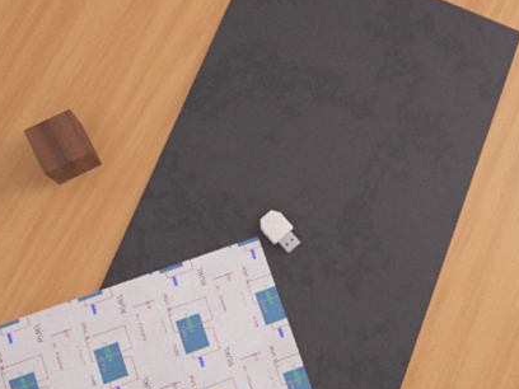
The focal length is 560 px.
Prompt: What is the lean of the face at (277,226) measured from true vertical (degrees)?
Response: 90

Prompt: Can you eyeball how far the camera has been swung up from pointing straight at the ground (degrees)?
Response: 12

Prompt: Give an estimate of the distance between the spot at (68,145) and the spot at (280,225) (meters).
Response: 0.163

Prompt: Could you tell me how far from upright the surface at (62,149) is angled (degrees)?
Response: 90

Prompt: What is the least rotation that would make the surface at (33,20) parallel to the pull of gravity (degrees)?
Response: 90

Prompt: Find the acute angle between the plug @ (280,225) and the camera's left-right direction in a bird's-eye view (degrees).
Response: 49

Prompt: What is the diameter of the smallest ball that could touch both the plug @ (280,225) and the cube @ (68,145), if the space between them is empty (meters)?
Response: 0.129

